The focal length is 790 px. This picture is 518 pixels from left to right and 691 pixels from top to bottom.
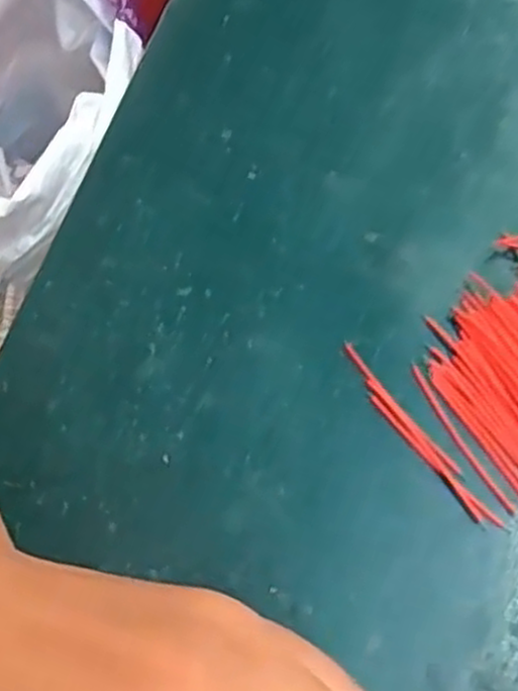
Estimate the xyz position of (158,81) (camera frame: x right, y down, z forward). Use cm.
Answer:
(-4.1, -10.7, 31.8)

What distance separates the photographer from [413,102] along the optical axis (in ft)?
1.024

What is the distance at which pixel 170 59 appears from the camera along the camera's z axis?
0.327 m

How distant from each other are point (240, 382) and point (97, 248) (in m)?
0.070

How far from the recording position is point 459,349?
0.256 metres

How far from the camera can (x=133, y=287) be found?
264mm

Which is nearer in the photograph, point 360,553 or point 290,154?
point 360,553

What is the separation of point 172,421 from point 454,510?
0.287 feet

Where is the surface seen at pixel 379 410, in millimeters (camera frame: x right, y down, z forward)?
(37, 20, 247)

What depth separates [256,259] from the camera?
0.274m

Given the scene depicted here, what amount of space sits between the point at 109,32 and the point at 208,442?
377mm

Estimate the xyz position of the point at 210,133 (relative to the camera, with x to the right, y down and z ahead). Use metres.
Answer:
(-0.019, -0.081, 0.301)

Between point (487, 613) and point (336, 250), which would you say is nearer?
point (487, 613)

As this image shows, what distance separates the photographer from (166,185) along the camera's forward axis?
286 mm

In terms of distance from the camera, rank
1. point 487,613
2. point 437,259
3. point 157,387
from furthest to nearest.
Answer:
point 437,259 → point 157,387 → point 487,613

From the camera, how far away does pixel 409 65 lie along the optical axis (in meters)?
0.325

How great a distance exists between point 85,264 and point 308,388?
0.087m

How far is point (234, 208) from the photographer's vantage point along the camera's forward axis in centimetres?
28.2

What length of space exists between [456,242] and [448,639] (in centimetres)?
13.1

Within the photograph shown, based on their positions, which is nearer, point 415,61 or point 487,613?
point 487,613

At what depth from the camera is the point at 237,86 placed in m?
0.316

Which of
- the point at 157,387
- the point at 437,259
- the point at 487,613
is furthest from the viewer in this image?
the point at 437,259

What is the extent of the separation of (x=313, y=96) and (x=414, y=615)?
194 millimetres
